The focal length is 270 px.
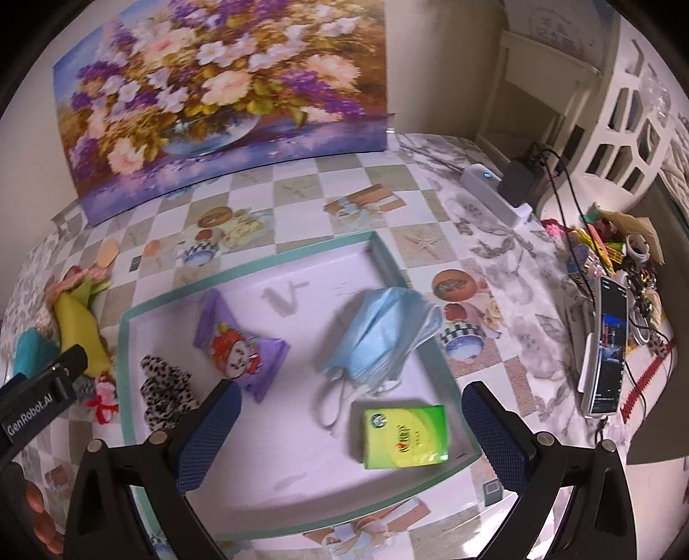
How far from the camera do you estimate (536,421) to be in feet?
0.637

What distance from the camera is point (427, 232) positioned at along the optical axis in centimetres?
30.1

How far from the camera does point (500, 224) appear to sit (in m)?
0.318

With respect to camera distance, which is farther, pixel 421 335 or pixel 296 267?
pixel 296 267

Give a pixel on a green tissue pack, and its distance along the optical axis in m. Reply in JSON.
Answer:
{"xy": [405, 435], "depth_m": 0.174}

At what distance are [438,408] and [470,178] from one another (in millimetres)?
325

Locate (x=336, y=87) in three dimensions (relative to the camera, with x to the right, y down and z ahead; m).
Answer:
(-0.019, -0.321, 0.296)

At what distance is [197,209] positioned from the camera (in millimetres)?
320

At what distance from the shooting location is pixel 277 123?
32.0 centimetres

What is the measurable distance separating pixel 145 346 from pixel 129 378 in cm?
4.1

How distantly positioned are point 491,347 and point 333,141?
0.365 meters

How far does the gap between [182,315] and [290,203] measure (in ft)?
0.625

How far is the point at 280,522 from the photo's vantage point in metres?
0.156

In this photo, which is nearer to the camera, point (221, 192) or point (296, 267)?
point (296, 267)

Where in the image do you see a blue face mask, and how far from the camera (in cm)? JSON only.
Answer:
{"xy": [381, 336], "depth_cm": 20.5}

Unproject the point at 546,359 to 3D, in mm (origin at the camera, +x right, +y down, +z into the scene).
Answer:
(216, 61, 226)

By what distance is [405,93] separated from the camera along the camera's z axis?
1.217 feet

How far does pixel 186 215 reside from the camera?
31.4cm

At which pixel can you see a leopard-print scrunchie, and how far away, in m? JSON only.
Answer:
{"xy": [163, 394], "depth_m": 0.175}

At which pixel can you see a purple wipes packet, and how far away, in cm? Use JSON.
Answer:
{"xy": [239, 342], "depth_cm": 18.8}

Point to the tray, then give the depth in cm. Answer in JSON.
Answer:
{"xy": [241, 269], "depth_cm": 24.2}

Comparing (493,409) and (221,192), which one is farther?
(221,192)
